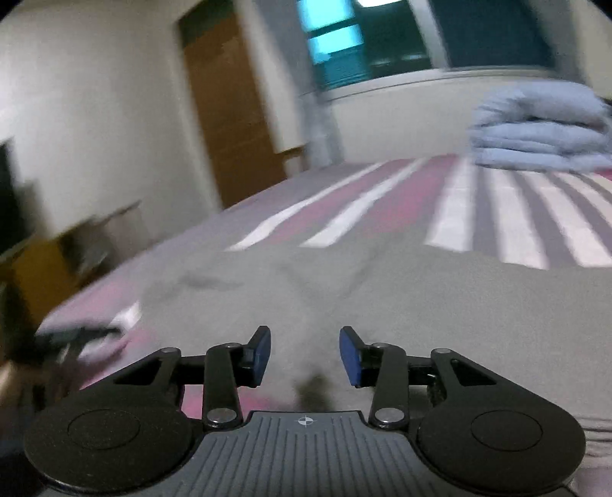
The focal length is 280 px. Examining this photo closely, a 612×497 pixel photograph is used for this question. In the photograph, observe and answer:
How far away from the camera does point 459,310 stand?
214 mm

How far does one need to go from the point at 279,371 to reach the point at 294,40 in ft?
6.224

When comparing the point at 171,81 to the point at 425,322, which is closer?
the point at 425,322

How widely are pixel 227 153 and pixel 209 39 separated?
3.381 ft

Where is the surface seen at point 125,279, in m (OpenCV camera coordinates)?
(-0.401, 0.032, 0.545)

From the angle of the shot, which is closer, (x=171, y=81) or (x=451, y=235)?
(x=451, y=235)

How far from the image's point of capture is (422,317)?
0.219 m

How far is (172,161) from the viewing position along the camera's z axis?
205.7 centimetres

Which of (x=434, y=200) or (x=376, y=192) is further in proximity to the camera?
(x=376, y=192)

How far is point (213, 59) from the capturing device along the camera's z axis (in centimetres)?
174.5

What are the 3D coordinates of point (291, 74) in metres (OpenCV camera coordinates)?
(-0.091, -1.207, 1.515)

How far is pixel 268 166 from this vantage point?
2.008m

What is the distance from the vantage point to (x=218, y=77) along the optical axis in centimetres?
181.4

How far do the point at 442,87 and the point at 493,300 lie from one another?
1.608 metres

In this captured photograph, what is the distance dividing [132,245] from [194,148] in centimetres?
102.6

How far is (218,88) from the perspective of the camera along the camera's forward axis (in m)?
1.859

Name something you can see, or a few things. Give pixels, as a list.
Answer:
- sweatpants [383,291]

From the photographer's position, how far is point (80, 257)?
1318 mm
